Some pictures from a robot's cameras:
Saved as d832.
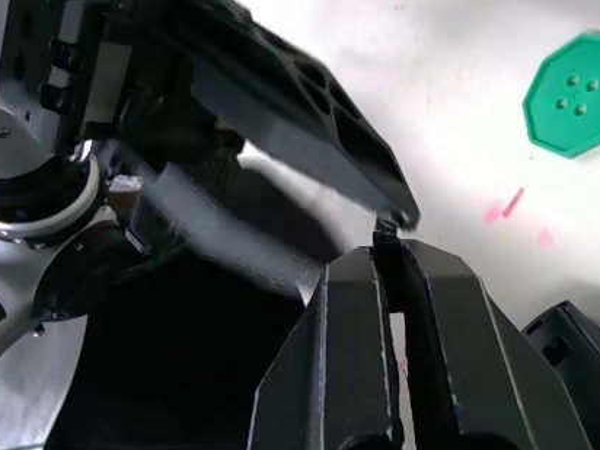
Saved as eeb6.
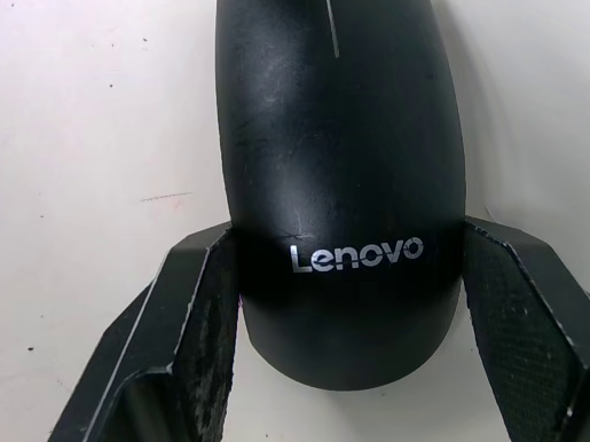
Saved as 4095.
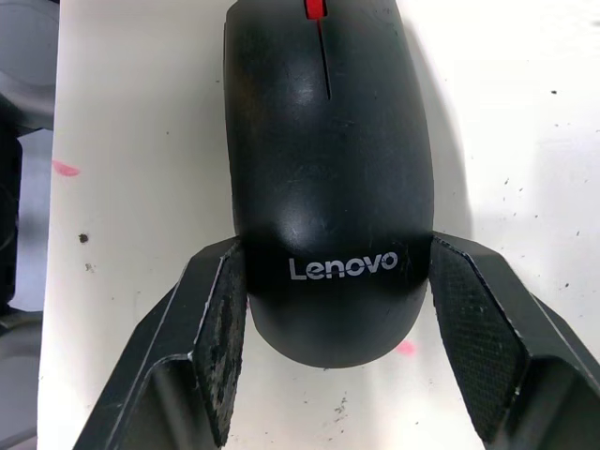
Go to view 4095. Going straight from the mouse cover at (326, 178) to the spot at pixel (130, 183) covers 2.8 inches.
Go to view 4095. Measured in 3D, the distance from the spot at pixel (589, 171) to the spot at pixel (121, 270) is 6.2 inches.
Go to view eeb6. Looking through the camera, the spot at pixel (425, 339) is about 3.5 inches away.
